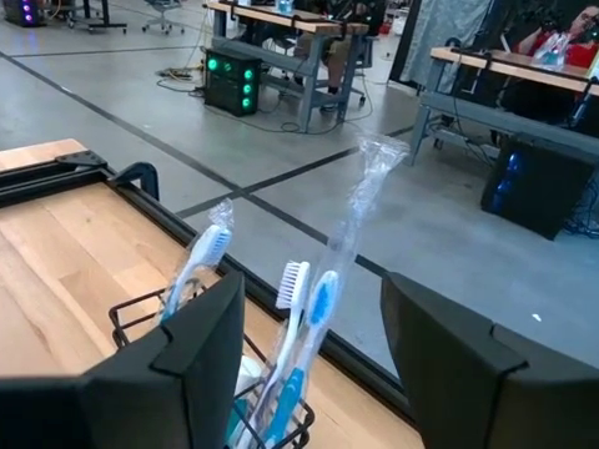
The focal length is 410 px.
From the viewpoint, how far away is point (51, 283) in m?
0.438

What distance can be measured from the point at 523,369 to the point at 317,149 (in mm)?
3122

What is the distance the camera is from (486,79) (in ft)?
8.954

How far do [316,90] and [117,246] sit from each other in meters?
3.227

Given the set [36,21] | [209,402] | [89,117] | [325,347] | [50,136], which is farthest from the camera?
[36,21]

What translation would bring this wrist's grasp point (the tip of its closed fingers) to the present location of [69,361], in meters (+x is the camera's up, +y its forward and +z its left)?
(-0.108, 0.250, 0.216)

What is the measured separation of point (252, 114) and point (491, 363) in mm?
3675

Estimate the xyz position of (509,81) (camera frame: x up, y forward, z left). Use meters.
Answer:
(0.973, 2.800, -1.429)

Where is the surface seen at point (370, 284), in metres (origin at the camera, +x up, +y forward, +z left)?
(-0.273, 1.856, -0.317)

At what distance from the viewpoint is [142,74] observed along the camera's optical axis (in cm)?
419.9

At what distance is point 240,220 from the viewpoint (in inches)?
84.53

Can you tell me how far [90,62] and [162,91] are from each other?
1228mm

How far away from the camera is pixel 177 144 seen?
283.4 cm

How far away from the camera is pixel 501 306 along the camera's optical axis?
1868 mm

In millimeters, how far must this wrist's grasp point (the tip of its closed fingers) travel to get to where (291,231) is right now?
2014

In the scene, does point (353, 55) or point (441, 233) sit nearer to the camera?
point (441, 233)

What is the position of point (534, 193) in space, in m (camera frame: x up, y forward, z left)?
(0.182, 2.452, -1.391)

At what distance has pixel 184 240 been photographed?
529 mm

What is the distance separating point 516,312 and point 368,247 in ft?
2.355

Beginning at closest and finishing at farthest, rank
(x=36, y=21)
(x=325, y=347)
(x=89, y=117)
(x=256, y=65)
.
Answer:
(x=325, y=347)
(x=89, y=117)
(x=256, y=65)
(x=36, y=21)

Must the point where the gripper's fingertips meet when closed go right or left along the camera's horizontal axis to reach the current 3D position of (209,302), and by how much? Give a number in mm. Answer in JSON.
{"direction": "left", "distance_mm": 24}

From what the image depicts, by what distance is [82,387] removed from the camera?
0.111 ft

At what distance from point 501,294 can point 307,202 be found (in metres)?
1.117

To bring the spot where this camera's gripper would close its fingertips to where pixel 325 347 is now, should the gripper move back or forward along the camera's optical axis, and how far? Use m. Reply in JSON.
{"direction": "forward", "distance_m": 0.296}

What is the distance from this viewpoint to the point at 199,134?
9.985ft

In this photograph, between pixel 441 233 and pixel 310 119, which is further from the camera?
pixel 310 119

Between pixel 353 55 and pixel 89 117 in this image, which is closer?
pixel 89 117
